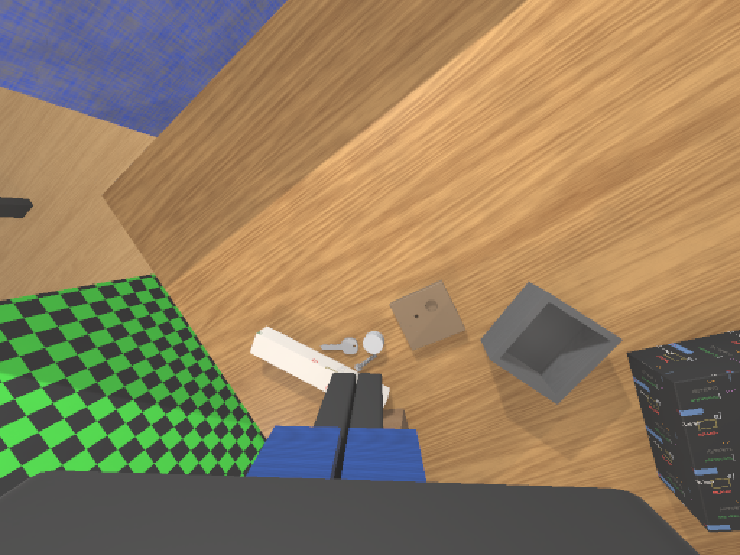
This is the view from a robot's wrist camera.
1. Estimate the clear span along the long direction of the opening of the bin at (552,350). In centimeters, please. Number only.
6.8
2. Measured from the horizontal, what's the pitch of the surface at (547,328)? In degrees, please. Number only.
0
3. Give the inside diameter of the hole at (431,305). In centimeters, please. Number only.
1.4
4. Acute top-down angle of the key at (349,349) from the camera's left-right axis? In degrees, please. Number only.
7
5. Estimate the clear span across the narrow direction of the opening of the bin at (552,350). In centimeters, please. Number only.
6.1
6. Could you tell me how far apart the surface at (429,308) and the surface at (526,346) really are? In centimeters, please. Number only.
10.8
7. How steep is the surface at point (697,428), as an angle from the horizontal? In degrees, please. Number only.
0
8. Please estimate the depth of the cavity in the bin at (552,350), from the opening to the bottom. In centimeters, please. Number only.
4.1
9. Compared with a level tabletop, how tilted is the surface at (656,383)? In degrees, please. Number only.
90
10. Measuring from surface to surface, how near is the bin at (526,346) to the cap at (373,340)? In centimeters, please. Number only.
10.9
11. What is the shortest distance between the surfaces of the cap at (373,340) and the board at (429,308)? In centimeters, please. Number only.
2.7
